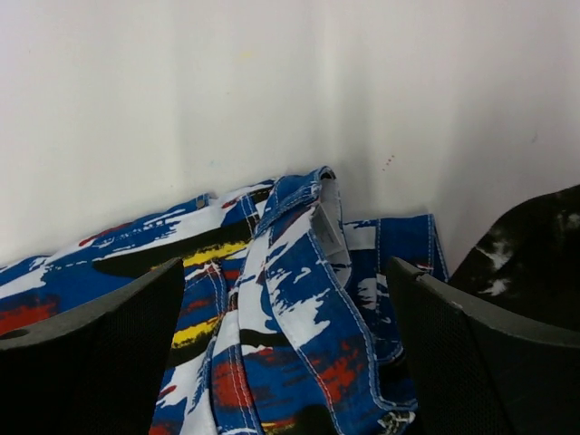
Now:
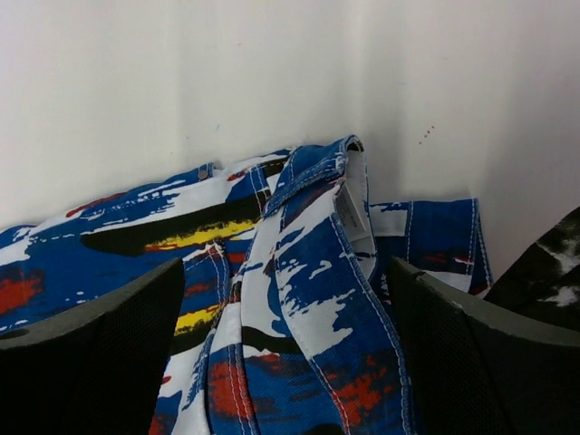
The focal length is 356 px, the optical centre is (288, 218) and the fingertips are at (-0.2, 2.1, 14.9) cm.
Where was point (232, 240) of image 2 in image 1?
[228, 260]
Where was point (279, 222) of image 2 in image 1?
[267, 240]
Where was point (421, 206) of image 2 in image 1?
[387, 222]
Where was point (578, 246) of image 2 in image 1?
[505, 247]
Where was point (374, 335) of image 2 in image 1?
[347, 324]
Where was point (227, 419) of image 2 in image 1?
[230, 410]
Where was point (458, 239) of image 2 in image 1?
[418, 249]
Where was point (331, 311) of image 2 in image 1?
[312, 308]
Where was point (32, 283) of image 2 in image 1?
[47, 307]
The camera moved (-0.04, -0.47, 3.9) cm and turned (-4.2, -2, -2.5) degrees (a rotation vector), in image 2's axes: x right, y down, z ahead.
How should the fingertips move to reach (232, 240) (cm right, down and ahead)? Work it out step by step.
Match in image 1: (228, 260)
Lens distortion: small
Corrected for the turn = (228, 260) rotated by (4.2, 2, 2.5) degrees = (240, 231)
Shift in y = 231 - 240 = -9 px, too small to triangulate
Depth by eye ≈ 23.6 cm
Right of the camera = (x - centre x) × depth / focal length = (232 - 288) × 23.6 / 356 = -3.7 cm
Down from the camera = (y - centre y) × depth / focal length = (240 - 218) × 23.6 / 356 = 1.5 cm
Offset = (right, down, depth) - fingertips = (-3.7, 1.5, 23.6) - (-0.2, 2.1, 14.9) = (-3.5, -0.6, 8.7) cm
Is that point where the fingertips would close? no
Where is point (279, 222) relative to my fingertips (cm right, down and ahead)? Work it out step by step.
Match in image 1: (267, 240)
Lens distortion: small
Corrected for the turn = (267, 240) rotated by (4.2, 2, 2.5) degrees = (279, 213)
Shift in y = 213 - 222 = -9 px, too small to triangulate
Depth by eye ≈ 18.3 cm
Right of the camera = (x - centre x) × depth / focal length = (279 - 288) × 18.3 / 356 = -0.5 cm
Down from the camera = (y - centre y) × depth / focal length = (222 - 218) × 18.3 / 356 = 0.2 cm
Offset = (right, down, depth) - fingertips = (-0.5, 0.2, 18.3) - (-0.2, 2.1, 14.9) = (-0.3, -1.9, 3.4) cm
Is that point where the fingertips would close? no
